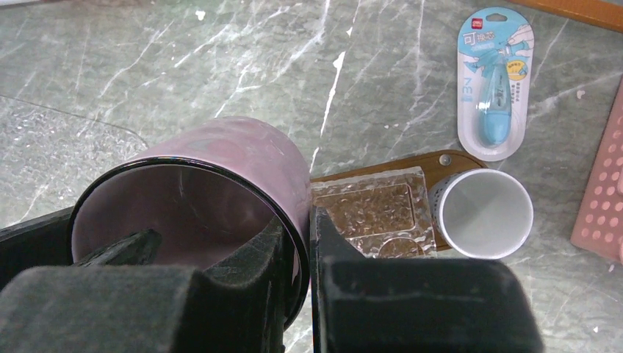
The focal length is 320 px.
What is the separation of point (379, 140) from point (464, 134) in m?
0.09

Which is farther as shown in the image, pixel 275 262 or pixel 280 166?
pixel 280 166

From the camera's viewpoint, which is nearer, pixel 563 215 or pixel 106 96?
pixel 563 215

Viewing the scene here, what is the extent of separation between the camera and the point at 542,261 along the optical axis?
0.34 metres

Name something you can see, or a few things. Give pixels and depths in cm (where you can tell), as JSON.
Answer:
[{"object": "white cup", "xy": [480, 213], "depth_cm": 27.5}, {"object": "tray", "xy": [448, 163], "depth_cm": 32.4}, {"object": "clear plastic holder", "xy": [366, 209]}, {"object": "mug", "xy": [220, 162], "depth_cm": 10.4}, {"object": "blue blister pack", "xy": [492, 80], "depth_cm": 33.1}]

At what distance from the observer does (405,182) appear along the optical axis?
24.9 cm

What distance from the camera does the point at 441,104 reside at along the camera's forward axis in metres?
0.35

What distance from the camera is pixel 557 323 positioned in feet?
1.10

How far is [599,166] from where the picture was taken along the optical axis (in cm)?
32.4

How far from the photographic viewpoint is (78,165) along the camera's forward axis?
390 millimetres

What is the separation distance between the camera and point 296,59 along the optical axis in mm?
368

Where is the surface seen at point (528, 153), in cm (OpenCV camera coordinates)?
(22.9, -2.4, 34.3)

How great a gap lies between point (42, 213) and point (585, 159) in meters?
0.64

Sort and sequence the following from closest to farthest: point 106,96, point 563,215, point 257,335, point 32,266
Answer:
point 257,335, point 32,266, point 563,215, point 106,96

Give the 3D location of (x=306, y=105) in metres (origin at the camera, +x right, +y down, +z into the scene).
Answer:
(-0.012, -0.080, 0.366)

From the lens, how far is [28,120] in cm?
39.6

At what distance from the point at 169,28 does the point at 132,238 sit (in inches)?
13.56

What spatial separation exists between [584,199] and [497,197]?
0.15m
